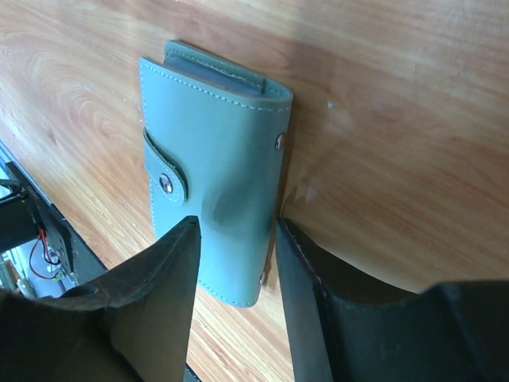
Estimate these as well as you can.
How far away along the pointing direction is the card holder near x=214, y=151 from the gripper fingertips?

13 mm

